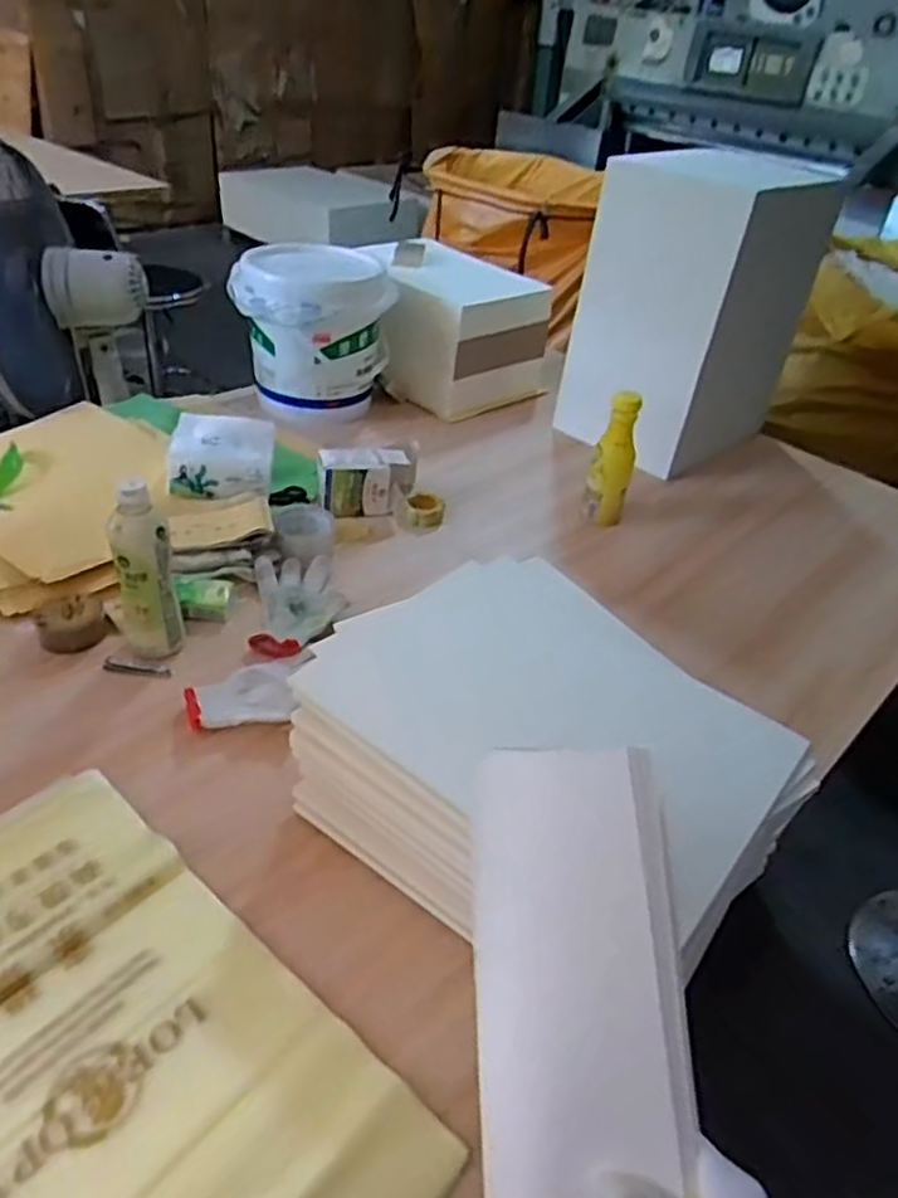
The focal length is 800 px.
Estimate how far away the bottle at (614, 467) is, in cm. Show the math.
Endpoints: (631, 391), (597, 525)
Real span ~ 20.7 cm
Apparent span = sqrt((631 - 597)**2 + (525 - 391)**2) = 138 px
Distance from the camera = focal length * real span / apparent span = 800 * 20.7 / 138 = 120.0 cm
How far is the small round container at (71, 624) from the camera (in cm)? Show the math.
Endpoints: (35, 624), (108, 624)
Real span ~ 8.4 cm
Apparent span = 108 - 35 = 73 px
Distance from the camera = focal length * real span / apparent span = 800 * 8.4 / 73 = 92.1 cm
